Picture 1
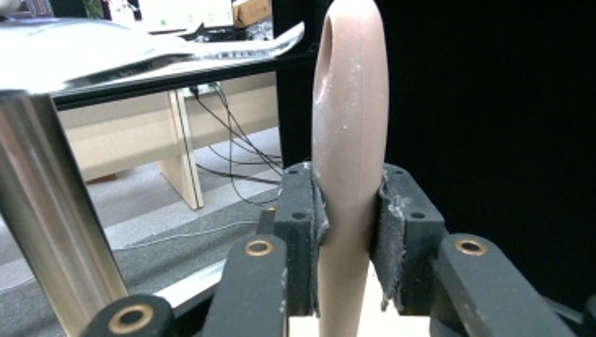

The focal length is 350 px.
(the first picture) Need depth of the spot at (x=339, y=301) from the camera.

Approx. 10.5cm

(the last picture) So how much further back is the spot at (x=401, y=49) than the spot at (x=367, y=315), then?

Approx. 62.0cm

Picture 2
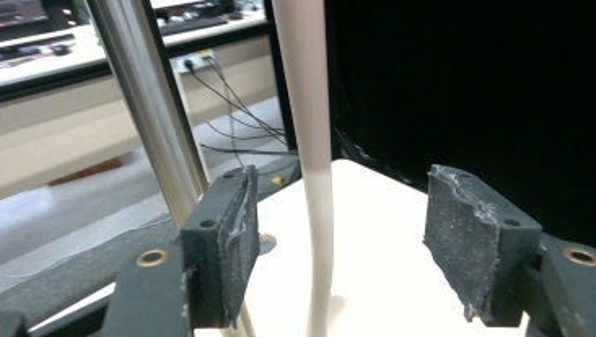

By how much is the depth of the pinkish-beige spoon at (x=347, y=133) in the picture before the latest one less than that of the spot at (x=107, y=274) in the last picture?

134.3cm

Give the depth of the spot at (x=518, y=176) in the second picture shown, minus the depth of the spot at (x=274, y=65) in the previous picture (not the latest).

-24.8cm

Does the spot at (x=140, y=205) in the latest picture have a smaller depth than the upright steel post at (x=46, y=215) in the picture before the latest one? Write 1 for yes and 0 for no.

0

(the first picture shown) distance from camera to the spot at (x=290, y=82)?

Approx. 143.6cm

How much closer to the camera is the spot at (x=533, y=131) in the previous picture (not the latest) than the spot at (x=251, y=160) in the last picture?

114.7cm

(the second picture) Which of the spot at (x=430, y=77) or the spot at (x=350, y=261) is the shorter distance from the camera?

The spot at (x=350, y=261)

